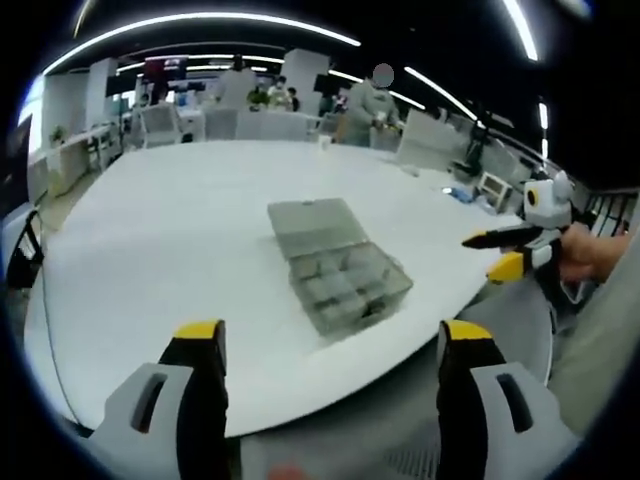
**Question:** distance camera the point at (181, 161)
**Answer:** 0.663 metres.

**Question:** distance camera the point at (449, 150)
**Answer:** 1.410 metres.

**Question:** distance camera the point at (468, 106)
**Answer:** 3.369 metres.

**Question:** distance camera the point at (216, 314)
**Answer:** 0.246 metres.

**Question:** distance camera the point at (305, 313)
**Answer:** 0.285 metres.

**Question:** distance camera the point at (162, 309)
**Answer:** 0.218 metres.

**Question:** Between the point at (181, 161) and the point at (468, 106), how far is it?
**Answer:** 5.251 metres.

